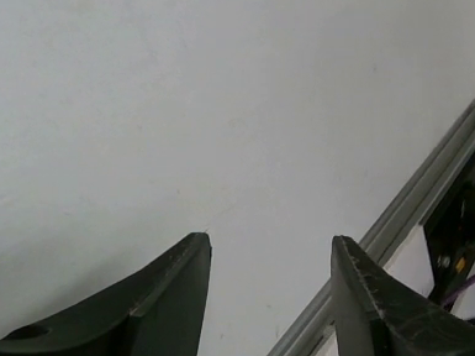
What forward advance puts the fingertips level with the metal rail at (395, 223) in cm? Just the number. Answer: 15.7
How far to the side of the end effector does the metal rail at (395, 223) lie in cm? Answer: 9.6 to the right
